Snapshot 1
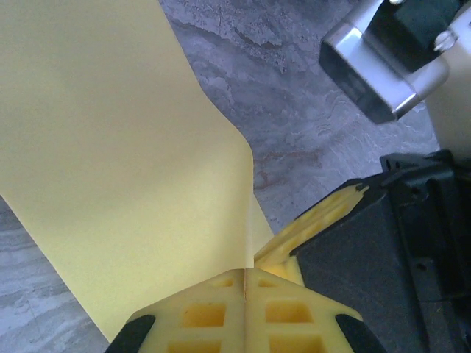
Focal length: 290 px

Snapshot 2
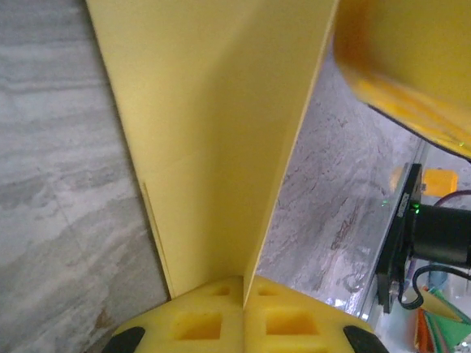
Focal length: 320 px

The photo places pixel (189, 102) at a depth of 0.074 metres.
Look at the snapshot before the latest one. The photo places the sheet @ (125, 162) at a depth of 0.120 metres.
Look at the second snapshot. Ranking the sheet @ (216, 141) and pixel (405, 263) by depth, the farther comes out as pixel (405, 263).
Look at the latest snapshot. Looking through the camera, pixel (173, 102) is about 0.072 metres away.
